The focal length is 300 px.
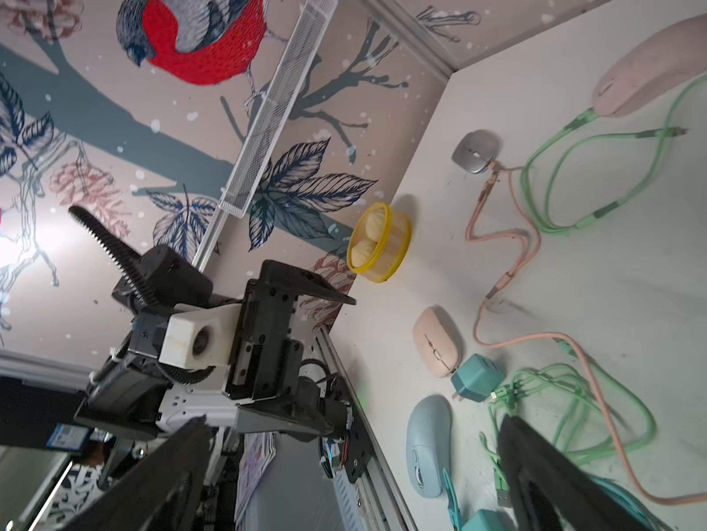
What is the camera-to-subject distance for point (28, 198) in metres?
0.599

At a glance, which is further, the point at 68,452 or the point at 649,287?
the point at 68,452

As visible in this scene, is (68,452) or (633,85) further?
(68,452)

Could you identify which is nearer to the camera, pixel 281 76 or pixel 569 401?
pixel 569 401

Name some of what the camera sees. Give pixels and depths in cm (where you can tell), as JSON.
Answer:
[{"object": "small teal plug block", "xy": [475, 376], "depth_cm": 34.1}, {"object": "green cable", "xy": [581, 120]}, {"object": "pink cable", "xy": [484, 195]}]

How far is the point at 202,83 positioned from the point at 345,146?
0.339m

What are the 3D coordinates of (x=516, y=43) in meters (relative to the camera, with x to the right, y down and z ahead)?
(0.334, -0.424, 0.602)

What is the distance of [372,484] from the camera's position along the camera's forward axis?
18.94 inches

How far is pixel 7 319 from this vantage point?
25.20 inches

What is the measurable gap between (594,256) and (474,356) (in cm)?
16.1

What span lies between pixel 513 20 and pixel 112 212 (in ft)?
2.953

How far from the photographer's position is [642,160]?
0.306 metres

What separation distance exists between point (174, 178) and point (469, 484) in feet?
2.470

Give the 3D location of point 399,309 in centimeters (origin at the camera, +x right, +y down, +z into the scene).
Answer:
(9.0, 7.8, 57.7)

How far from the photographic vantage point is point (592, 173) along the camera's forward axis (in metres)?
0.347

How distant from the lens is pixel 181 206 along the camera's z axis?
68.8 centimetres

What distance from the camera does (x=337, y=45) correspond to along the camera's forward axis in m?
0.694

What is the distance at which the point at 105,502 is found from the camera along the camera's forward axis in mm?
63
